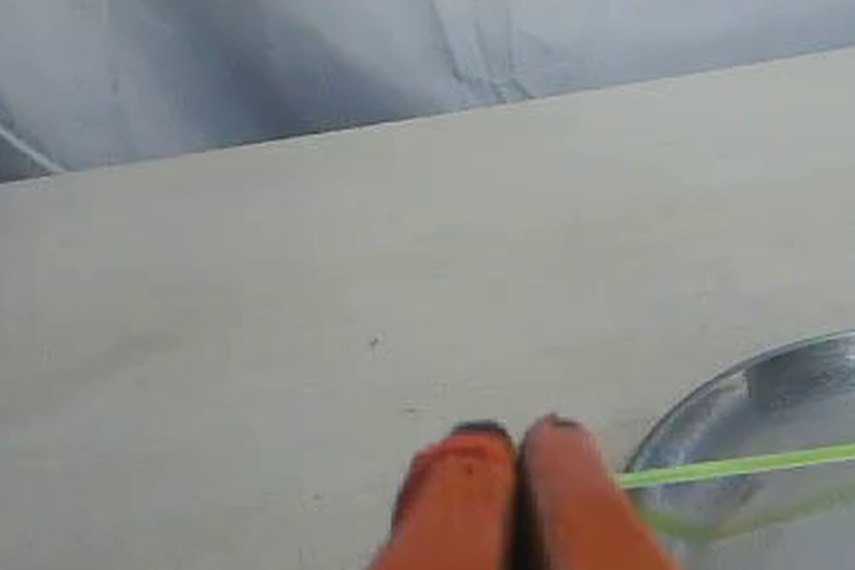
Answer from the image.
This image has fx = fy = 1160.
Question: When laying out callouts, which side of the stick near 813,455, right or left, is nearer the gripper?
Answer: left

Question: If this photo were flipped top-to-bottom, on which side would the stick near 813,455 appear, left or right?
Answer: right

